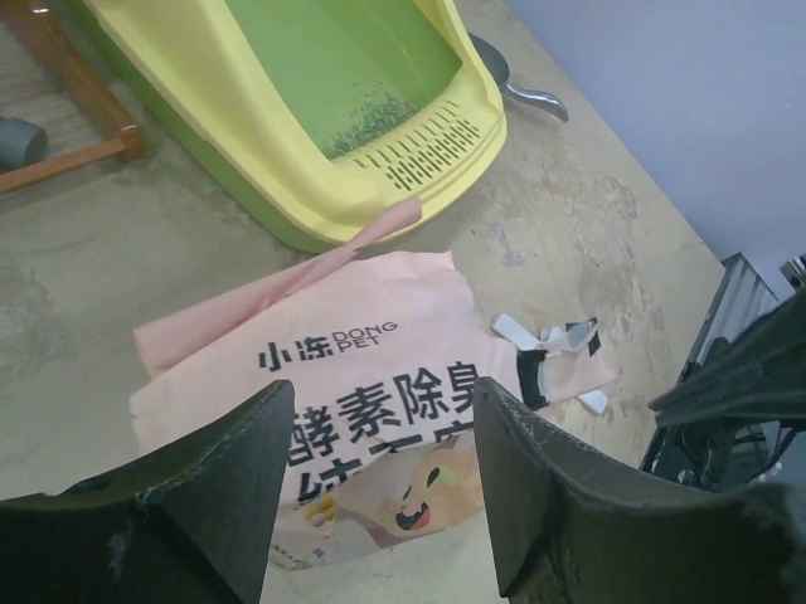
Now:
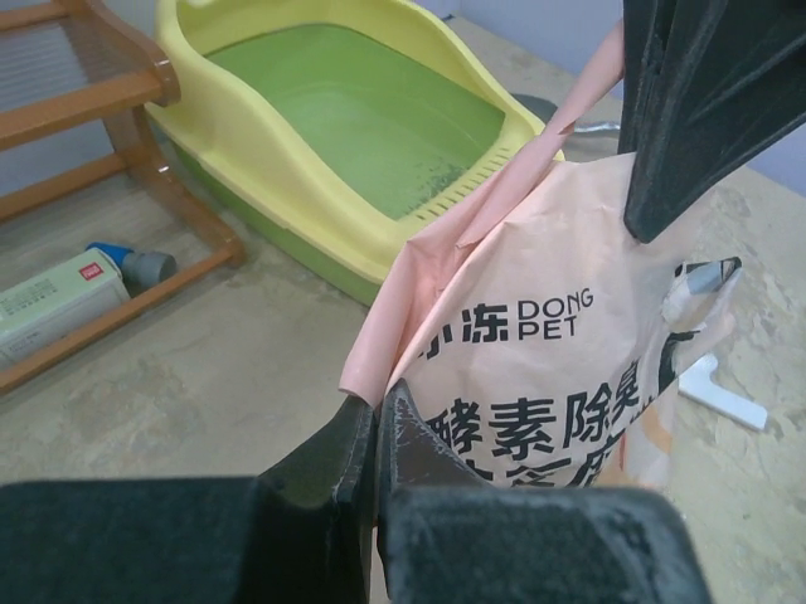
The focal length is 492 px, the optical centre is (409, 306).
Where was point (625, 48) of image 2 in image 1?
moved
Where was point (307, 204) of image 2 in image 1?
[237, 119]
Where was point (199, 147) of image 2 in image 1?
[100, 1]
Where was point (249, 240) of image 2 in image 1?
[147, 128]
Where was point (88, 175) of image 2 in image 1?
out of view
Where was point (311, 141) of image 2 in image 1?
[237, 19]
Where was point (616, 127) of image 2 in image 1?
[553, 102]
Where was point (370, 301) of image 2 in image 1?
[284, 237]
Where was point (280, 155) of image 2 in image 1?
[214, 51]
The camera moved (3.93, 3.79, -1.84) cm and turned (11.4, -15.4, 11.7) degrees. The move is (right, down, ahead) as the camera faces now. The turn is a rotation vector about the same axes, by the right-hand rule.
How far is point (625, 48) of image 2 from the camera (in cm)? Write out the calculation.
In image 1: it moved, so can't triangulate
Estimated depth ≈ 15.0 cm
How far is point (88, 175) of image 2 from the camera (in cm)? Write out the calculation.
In image 1: out of view, so can't triangulate
Estimated depth ≈ 45.6 cm
